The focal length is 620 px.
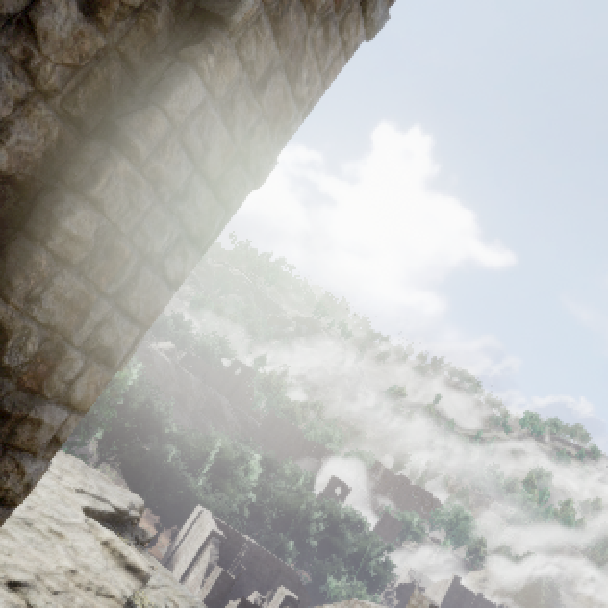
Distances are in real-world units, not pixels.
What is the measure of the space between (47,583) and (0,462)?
656cm

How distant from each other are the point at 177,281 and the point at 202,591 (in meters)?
44.4

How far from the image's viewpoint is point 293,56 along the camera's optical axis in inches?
167

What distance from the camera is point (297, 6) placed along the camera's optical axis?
400cm

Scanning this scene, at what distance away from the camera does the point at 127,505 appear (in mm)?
17626

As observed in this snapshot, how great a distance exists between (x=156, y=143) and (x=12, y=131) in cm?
77

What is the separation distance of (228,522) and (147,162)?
198ft

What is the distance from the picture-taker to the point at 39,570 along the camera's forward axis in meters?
9.51

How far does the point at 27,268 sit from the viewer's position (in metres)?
3.26

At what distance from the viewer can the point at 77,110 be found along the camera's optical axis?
3.34m

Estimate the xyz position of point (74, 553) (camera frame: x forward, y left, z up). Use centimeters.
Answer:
(1061, 366, -389)

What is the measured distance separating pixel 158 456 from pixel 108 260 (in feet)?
195

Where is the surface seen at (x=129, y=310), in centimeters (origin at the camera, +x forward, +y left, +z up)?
(412, 114, -1)

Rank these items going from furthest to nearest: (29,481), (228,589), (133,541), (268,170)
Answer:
1. (228,589)
2. (133,541)
3. (268,170)
4. (29,481)

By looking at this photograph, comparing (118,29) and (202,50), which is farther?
(202,50)

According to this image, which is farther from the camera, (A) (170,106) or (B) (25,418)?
(B) (25,418)

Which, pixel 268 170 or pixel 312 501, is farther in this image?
pixel 312 501

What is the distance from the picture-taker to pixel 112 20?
3.22 meters

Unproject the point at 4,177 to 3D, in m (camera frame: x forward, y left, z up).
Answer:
(3.19, 1.54, 0.67)

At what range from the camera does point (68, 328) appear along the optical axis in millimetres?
3725

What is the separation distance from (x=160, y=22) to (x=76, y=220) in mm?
1269

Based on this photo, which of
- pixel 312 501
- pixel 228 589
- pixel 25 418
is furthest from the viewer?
pixel 312 501

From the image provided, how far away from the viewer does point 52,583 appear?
9.48 meters
